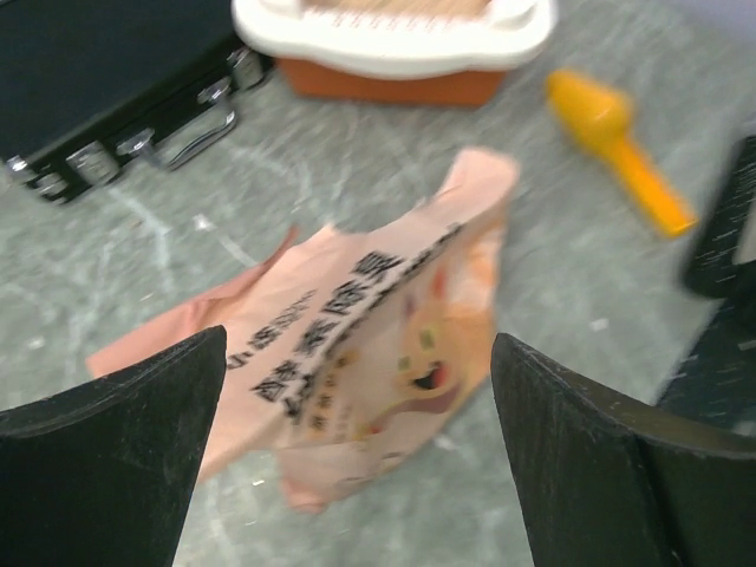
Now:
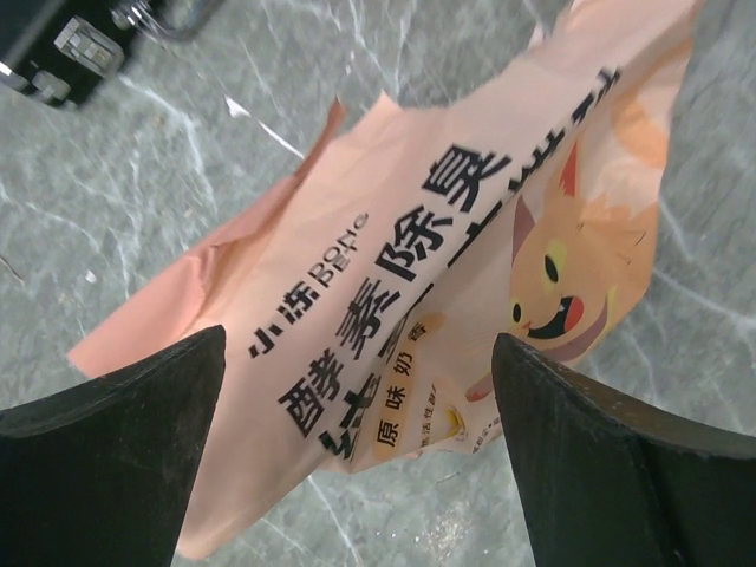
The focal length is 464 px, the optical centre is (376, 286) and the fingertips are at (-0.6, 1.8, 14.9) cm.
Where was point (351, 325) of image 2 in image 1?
[303, 344]
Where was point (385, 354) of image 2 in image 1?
[325, 363]
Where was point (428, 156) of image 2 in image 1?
[356, 257]
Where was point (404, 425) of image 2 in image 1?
[331, 420]
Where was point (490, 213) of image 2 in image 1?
[392, 286]
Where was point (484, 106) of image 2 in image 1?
[390, 234]
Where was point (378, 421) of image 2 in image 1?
[313, 412]
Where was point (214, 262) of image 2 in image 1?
[203, 311]
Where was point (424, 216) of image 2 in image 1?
[354, 285]
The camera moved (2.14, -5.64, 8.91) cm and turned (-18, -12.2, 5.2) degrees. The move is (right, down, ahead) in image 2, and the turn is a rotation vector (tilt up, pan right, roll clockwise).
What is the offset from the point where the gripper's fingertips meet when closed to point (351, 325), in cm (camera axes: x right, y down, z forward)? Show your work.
In image 1: (303, 344)
Lens distortion: small
Corrected for the turn = (303, 344) rotated by (18, 12.2, -5.2) degrees = (402, 199)
Disparity in y = 199 - 325 = -126 px
Pixels from centre = 199 - 286 = -87 px
Depth = (focal length * move down - pixels from centre * move ahead) / disparity = (464 * (-5.64) - (-87) * 8.91) / (-126) = (-2616.96 - (-775.17)) / (-126) = -1841.79 / (-126) = 14.6 cm
Right of the camera = (x - centre x) * depth / focal length = (351 - 376) * 14.6 / 464 = -0.8 cm
Down from the camera = (y - centre y) * depth / focal length = (325 - 286) * 14.6 / 464 = 1.2 cm
Offset = (right, down, depth) - fingertips = (-0.8, 1.2, 14.6) - (-0.6, 1.8, 14.9) = (-0.2, -0.6, -0.3) cm
If I closed now, would that point be between the fingertips? yes
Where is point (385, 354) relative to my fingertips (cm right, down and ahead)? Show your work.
In image 1: (325, 363)
Lens distortion: small
Corrected for the turn = (325, 363) rotated by (18, 12.2, -5.2) degrees = (425, 215)
Disparity in y = 215 - 354 = -139 px
Pixels from centre = 215 - 286 = -71 px
Depth = (focal length * move down - pixels from centre * move ahead) / disparity = (464 * (-5.64) - (-71) * 8.91) / (-139) = (-2616.96 - (-632.61)) / (-139) = -1984.35 / (-139) = 14.3 cm
Right of the camera = (x - centre x) * depth / focal length = (385 - 376) * 14.3 / 464 = 0.3 cm
Down from the camera = (y - centre y) * depth / focal length = (354 - 286) * 14.3 / 464 = 2.1 cm
Offset = (right, down, depth) - fingertips = (0.3, 2.1, 14.3) - (-0.6, 1.8, 14.9) = (0.9, 0.3, -0.6) cm
If I closed now, would that point be between the fingertips? yes
